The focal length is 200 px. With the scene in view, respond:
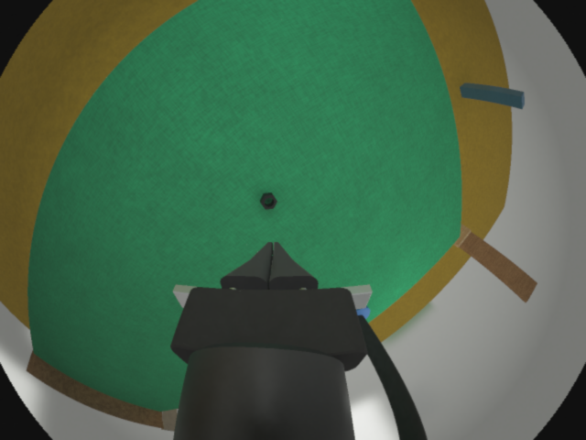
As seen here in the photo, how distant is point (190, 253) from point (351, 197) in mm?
257

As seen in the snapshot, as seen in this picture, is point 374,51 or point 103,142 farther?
point 374,51

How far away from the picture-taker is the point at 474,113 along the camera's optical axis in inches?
58.28

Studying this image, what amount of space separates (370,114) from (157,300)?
460 mm

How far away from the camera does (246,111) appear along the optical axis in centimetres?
20.6

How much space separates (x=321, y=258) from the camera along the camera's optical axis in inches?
13.75

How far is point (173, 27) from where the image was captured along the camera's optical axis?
0.408 ft

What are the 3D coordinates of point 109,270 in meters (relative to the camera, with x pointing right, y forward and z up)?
(-0.301, 0.228, -0.083)

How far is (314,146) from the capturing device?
0.824ft

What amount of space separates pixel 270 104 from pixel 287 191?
11.4cm

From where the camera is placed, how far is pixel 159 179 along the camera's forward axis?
8.12 inches

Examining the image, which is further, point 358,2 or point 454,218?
point 454,218

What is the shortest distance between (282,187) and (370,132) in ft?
0.507

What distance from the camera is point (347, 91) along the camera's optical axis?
22.6cm

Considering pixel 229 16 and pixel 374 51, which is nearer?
pixel 229 16

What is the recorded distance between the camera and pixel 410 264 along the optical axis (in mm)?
477

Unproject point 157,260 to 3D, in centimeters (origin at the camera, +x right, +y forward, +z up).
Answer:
(-20.2, 25.2, -6.1)

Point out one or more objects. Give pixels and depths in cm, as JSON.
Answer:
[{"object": "nut", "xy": [271, 203], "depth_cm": 26.5}]
